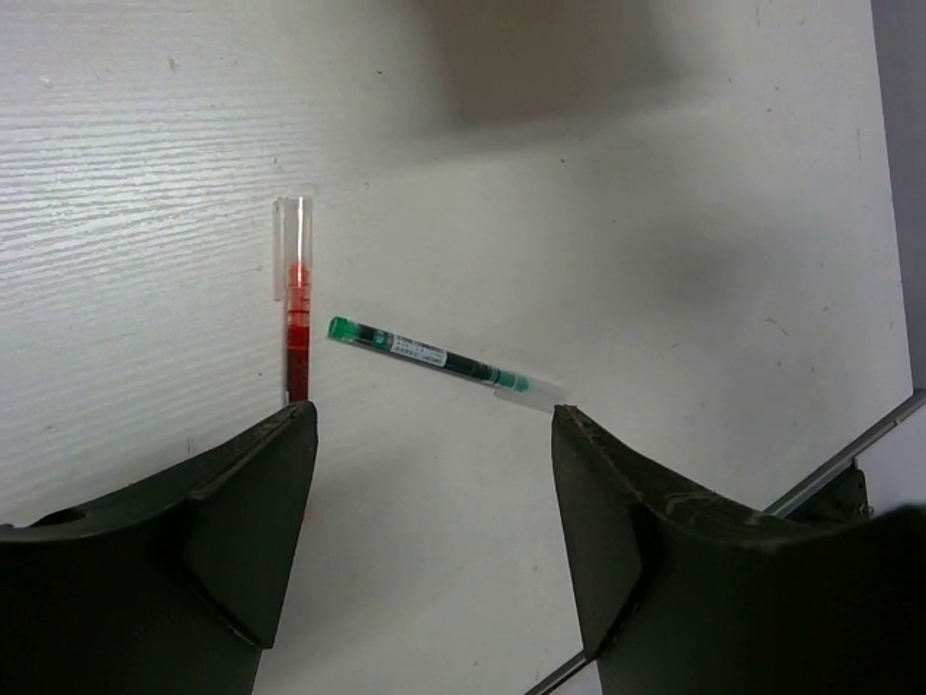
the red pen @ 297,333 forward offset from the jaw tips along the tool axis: 7.8 cm
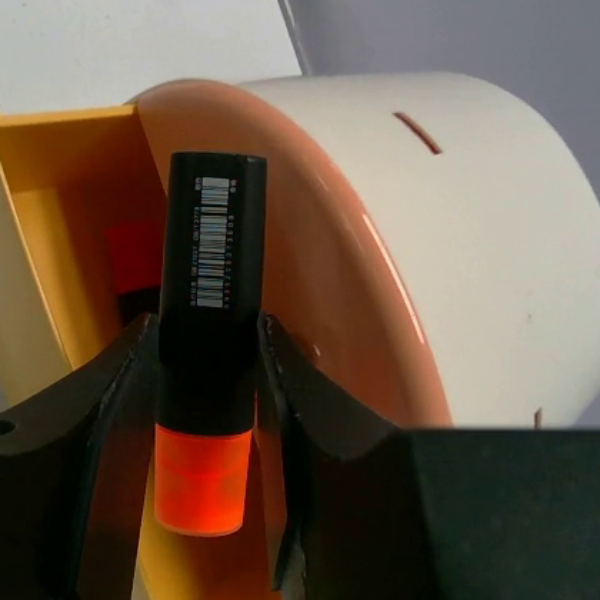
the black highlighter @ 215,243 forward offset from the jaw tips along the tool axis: 0.8 cm
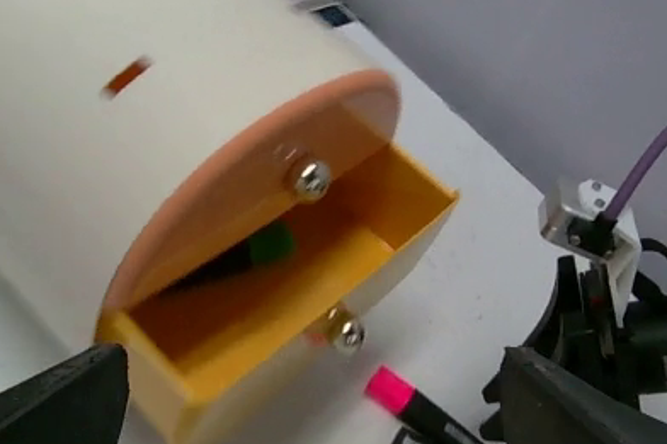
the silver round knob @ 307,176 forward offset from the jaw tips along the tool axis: 16.7 cm
